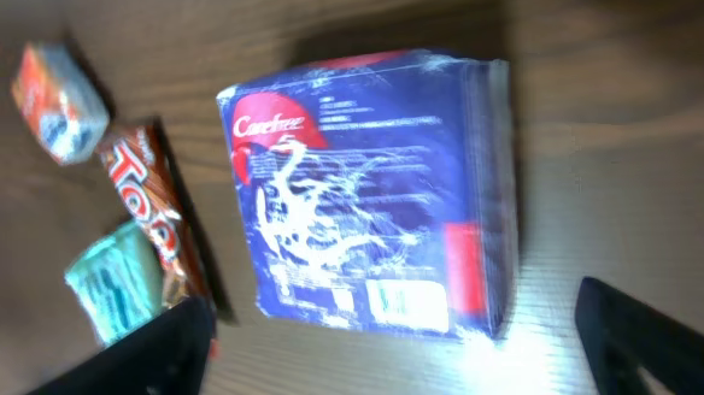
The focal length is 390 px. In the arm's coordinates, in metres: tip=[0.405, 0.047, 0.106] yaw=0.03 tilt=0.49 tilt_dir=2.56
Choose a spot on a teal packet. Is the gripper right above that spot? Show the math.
Teal packet: at (113, 276)
Going straight down, the gripper lands at: (449, 242)
Error right in the picture: about -0.261 m
Error up in the picture: about -0.072 m
Picture right, in the arm's axes = (cos(yaw), sin(yaw)) = (cos(0.03), sin(0.03)) = (1.000, 0.030)
Picture up, in the arm's axes = (-sin(yaw), cos(yaw)) = (-0.030, 1.000)
Move = error right * picture right + error up * picture up = -0.261 * (1.000, 0.030) + (-0.072) * (-0.030, 1.000) = (-0.259, -0.080) m
New position = tip + move = (0.405, 0.047) + (-0.259, -0.080) = (0.146, -0.033) m
Distance to move = sqrt((-0.259)^2 + (-0.080)^2) = 0.271 m
Lined up (within 0.02 m)? 0.271 >= 0.02, so no
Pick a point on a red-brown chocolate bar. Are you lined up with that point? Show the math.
Red-brown chocolate bar: at (129, 152)
Going straight down, the gripper lands at: (449, 242)
Error right in the picture: about -0.239 m
Error up in the picture: about 0.022 m
Picture right, in the arm's axes = (cos(yaw), sin(yaw)) = (cos(0.03), sin(0.03)) = (1.000, 0.030)
Picture up, in the arm's axes = (-sin(yaw), cos(yaw)) = (-0.030, 1.000)
Move = error right * picture right + error up * picture up = -0.239 * (1.000, 0.030) + 0.022 * (-0.030, 1.000) = (-0.240, 0.015) m
New position = tip + move = (0.405, 0.047) + (-0.240, 0.015) = (0.165, 0.062) m
Distance to move = sqrt((-0.240)^2 + 0.015^2) = 0.240 m
Lined up (within 0.02 m)? 0.240 >= 0.02, so no
